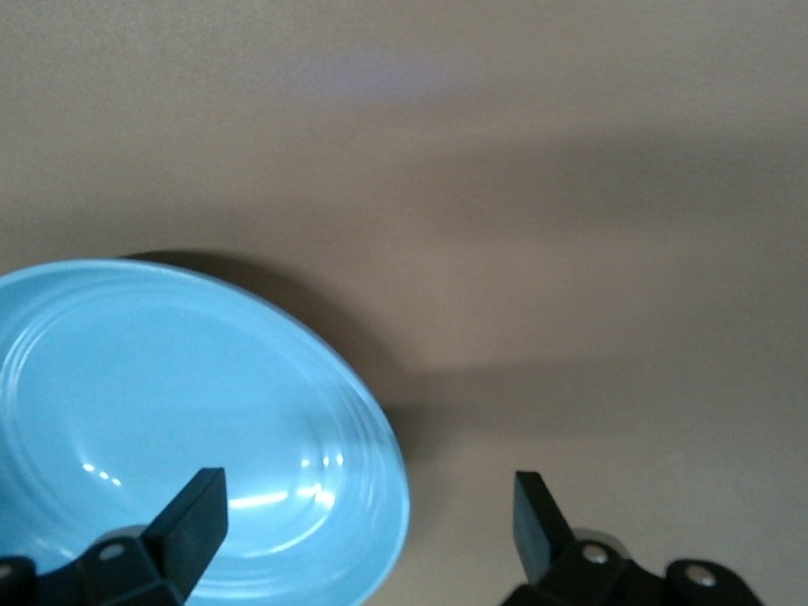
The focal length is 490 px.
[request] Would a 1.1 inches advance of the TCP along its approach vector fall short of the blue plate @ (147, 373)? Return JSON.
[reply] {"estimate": true}
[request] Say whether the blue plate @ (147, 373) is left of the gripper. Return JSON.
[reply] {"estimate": true}
